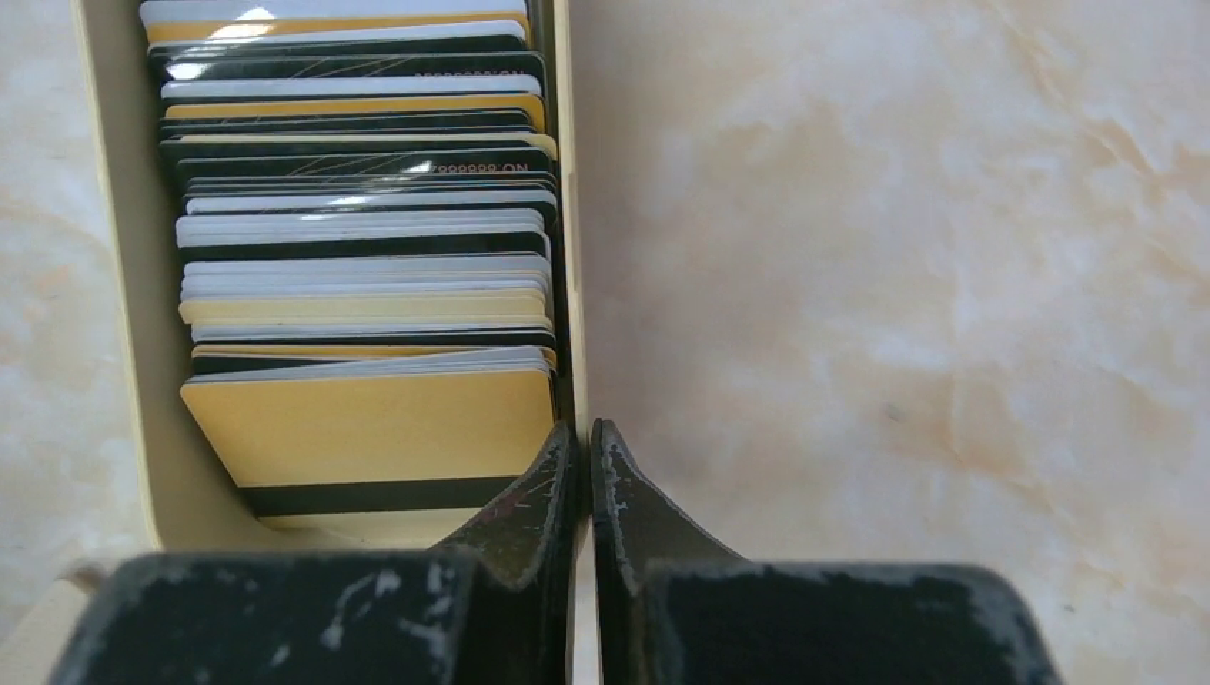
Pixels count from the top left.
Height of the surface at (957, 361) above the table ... 0.0 cm
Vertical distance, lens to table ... 17.5 cm
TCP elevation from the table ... 3.0 cm
